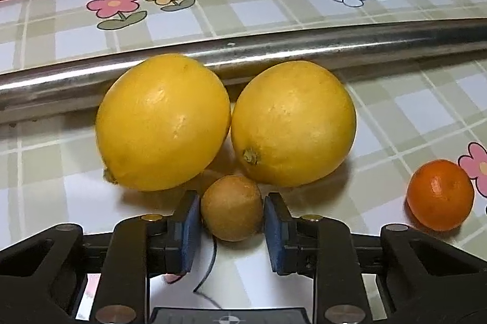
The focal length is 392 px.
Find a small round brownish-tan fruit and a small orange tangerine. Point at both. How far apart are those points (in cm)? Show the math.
Small round brownish-tan fruit: pixel (231, 208), depth ≈ 14.9 cm
Small orange tangerine: pixel (440, 195), depth ≈ 16.0 cm
Difference in the image plane ≈ 9.7 cm
Depth difference = 16.0 - 14.9 = 1.1 cm
Total distance = sqrt(difference in the image plane^2 + depth difference^2) = sqrt(9.7^2 + 1.1^2) = 9.8 cm
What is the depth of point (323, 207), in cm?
18.0
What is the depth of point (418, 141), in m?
0.212
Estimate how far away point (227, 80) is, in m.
0.207
